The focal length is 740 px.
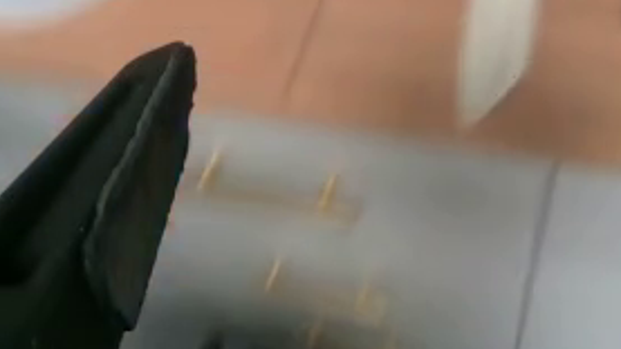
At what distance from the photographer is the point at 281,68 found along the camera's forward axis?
456 millimetres

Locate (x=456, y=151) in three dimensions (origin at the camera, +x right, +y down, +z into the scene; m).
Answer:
(0.084, -0.013, 0.417)

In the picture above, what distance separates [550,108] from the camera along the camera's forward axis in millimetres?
412

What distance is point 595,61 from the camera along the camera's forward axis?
0.418m

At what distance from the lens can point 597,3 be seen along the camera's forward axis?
43.3 cm

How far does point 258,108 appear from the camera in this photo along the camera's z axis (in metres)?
0.449

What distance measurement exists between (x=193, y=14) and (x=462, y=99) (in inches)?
7.31

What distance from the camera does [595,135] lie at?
40.2 cm

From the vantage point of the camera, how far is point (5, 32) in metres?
0.508

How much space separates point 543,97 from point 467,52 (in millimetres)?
53

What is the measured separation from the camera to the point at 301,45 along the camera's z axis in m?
0.459

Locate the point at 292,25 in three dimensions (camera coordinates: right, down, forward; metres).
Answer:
(-0.011, -0.095, 0.467)

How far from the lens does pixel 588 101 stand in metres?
0.410

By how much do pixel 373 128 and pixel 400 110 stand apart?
0.062 feet

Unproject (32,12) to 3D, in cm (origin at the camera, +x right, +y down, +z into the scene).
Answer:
(-18.1, -10.8, 50.5)
